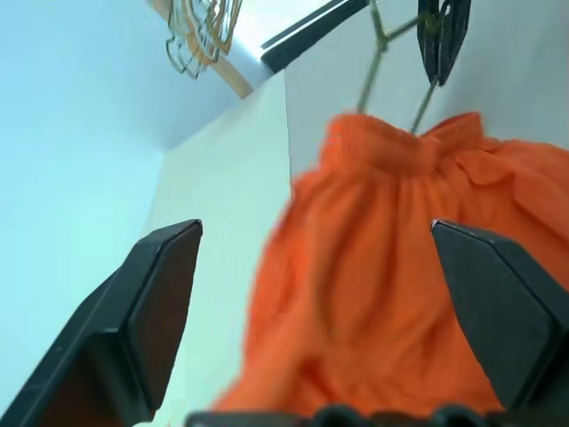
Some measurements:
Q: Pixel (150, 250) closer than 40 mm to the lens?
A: Nope.
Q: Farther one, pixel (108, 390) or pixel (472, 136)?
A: Pixel (472, 136).
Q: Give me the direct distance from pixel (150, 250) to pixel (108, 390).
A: 28 mm.
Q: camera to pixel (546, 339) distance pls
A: 63 mm.
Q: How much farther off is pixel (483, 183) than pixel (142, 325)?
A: 202 mm.
